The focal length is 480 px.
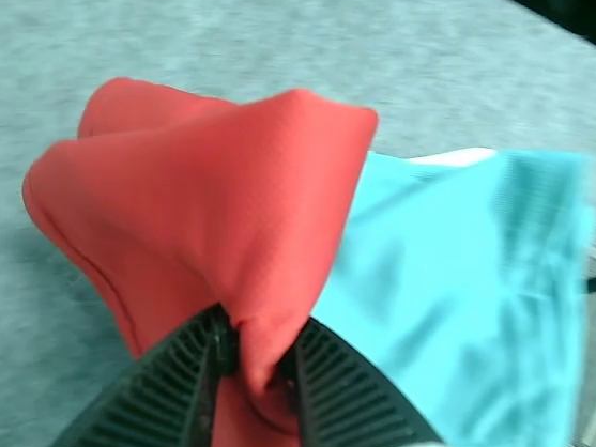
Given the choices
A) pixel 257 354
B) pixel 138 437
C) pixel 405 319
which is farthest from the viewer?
pixel 405 319

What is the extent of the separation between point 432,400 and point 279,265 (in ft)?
0.641

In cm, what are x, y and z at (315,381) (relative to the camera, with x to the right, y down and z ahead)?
(0.3, 3.2, 9.9)

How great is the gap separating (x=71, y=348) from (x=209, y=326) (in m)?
0.211

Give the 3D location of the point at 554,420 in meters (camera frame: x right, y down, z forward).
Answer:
(0.151, 0.116, 0.286)

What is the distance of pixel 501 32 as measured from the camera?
0.326m

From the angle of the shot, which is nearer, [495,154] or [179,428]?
[179,428]

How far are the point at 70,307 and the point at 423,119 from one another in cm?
24.9

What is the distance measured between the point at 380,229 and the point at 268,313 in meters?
0.173

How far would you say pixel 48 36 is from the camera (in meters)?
0.315

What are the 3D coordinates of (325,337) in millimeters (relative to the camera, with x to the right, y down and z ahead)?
(7, 27, 114)

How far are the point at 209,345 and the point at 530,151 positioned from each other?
0.913ft

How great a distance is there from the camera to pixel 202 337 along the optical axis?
0.379 feet

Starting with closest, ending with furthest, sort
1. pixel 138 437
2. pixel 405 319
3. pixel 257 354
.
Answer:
pixel 138 437 < pixel 257 354 < pixel 405 319

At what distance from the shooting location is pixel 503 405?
284 millimetres

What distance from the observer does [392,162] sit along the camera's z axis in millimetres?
295

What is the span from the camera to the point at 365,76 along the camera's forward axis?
1.042 ft

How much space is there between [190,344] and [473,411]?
22.6 cm

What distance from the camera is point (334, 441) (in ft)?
0.274

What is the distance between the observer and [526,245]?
11.82 inches

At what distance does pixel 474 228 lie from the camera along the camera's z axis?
0.975 ft

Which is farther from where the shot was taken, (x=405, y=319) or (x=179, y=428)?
(x=405, y=319)

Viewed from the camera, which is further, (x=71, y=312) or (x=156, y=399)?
(x=71, y=312)
